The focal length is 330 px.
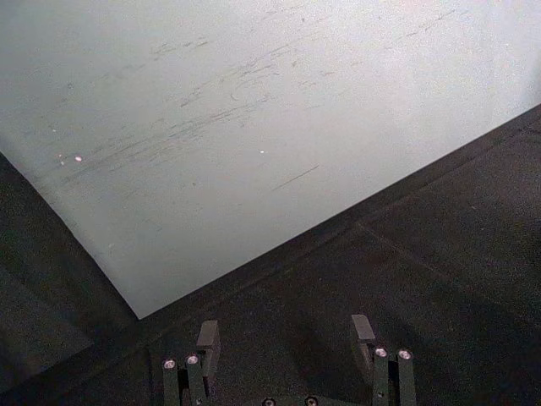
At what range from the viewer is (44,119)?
1.888 feet

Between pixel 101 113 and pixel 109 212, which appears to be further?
pixel 109 212

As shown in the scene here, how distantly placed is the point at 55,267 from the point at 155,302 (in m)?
0.232

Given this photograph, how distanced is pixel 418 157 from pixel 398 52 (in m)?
0.272

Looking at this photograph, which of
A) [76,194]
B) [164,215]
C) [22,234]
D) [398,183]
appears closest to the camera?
[398,183]

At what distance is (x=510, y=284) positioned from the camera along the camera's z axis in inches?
11.85

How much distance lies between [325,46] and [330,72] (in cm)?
5.3

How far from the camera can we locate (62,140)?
59.5 centimetres

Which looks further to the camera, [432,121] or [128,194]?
[432,121]

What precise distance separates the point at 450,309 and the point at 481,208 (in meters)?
0.152

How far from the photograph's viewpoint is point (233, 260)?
30.85 inches

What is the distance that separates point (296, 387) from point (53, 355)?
51.6 cm

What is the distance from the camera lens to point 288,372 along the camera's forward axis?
11.16 inches

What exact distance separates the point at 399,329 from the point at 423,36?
725 mm

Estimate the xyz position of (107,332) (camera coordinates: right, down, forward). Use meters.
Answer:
(-0.327, 0.269, 0.658)

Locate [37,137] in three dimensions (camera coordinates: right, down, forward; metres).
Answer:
(-0.413, -0.107, 0.581)

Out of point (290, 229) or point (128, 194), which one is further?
point (290, 229)

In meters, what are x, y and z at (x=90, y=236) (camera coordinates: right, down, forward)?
(-0.364, 0.077, 0.663)

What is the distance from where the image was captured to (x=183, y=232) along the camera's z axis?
2.366 feet

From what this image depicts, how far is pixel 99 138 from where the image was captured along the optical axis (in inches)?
24.08

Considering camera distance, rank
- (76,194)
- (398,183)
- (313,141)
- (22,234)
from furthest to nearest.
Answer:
(313,141) → (76,194) → (22,234) → (398,183)

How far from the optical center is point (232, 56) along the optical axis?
642mm

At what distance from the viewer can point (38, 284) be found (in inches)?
22.54
